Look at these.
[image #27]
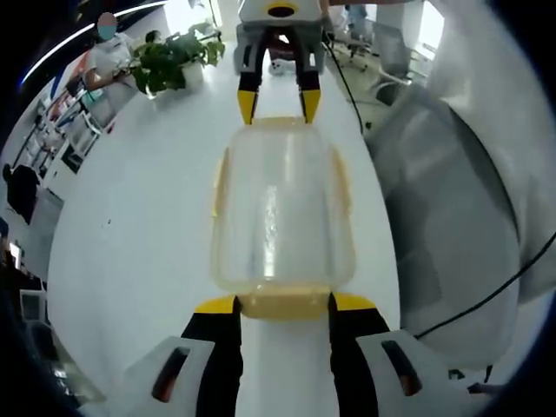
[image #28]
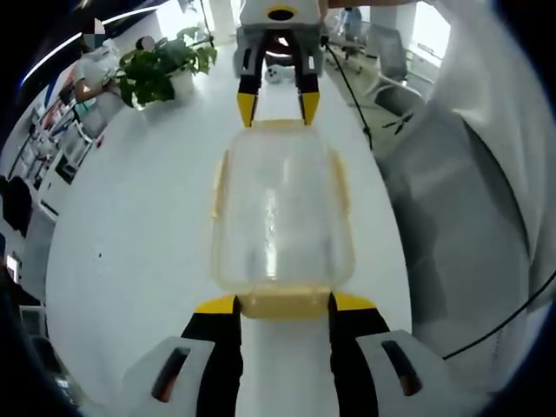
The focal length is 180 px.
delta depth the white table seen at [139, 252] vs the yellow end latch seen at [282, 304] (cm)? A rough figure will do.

14 cm

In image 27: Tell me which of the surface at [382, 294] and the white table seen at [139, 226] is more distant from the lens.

The white table seen at [139, 226]

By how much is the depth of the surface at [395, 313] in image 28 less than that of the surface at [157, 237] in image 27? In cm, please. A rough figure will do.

8 cm

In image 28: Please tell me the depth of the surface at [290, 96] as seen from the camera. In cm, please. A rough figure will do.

44 cm

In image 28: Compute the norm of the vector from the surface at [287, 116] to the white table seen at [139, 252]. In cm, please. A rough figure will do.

42 cm

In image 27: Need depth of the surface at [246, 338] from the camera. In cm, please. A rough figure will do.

20 cm

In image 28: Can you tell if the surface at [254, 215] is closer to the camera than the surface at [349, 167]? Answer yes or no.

Yes

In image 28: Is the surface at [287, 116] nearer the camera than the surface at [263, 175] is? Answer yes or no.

No

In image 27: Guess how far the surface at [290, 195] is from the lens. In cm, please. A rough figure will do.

22 cm

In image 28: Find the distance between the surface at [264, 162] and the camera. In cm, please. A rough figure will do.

24 cm

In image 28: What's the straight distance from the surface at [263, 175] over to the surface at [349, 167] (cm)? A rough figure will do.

17 cm

